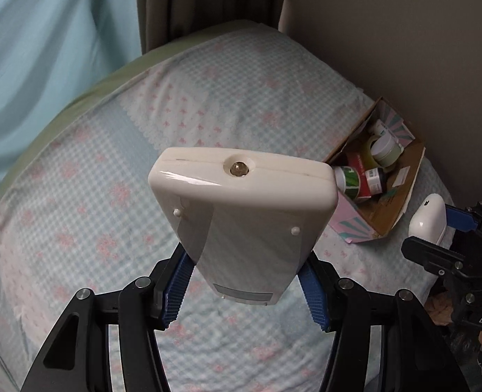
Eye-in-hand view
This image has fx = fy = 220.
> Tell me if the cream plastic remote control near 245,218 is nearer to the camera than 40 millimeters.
no
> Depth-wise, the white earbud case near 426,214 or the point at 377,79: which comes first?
the white earbud case near 426,214
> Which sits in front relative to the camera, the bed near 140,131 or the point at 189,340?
the point at 189,340
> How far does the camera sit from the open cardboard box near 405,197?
344 millimeters
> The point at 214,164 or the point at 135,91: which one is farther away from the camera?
the point at 135,91
